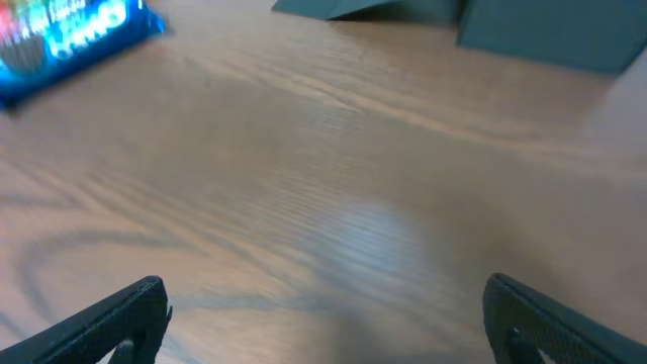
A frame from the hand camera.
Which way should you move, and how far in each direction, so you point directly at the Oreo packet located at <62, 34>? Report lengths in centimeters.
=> 24.5 centimetres left; 6.9 centimetres up
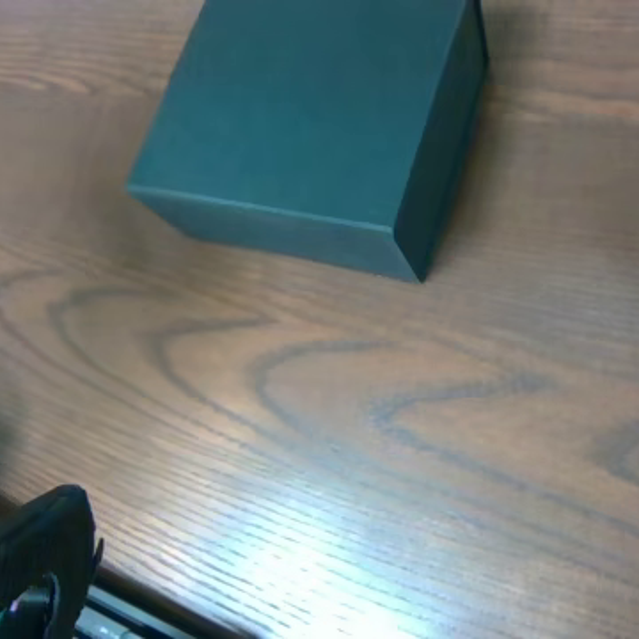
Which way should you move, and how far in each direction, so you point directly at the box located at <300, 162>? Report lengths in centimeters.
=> 4.0 centimetres left; 1.2 centimetres up
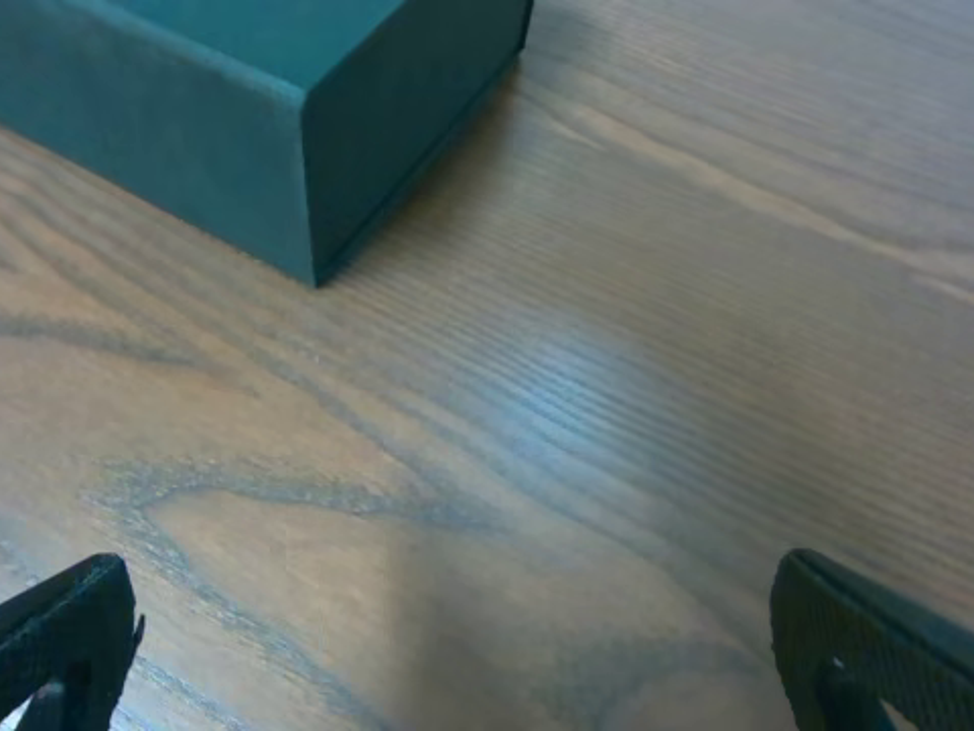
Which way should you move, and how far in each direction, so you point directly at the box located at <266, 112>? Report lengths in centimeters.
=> 4.9 centimetres left; 5.9 centimetres up
